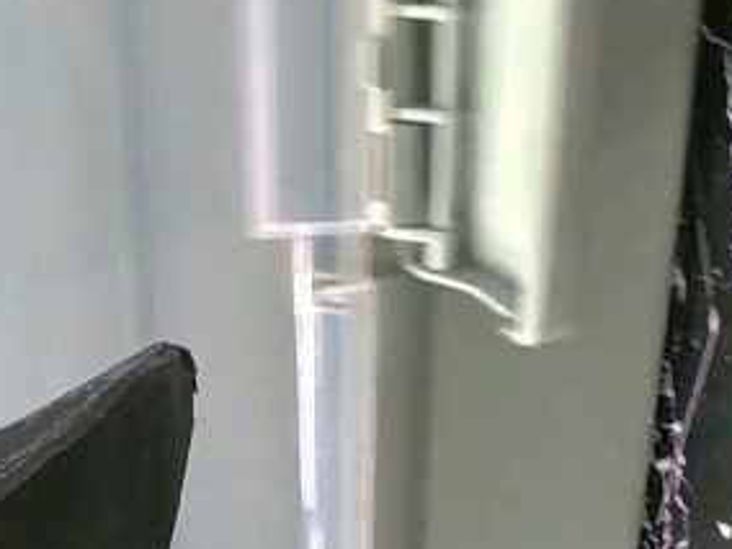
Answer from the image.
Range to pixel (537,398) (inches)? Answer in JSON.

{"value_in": 10.1}

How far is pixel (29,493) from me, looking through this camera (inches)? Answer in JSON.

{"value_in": 3.9}

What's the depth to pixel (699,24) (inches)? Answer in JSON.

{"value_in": 10.0}

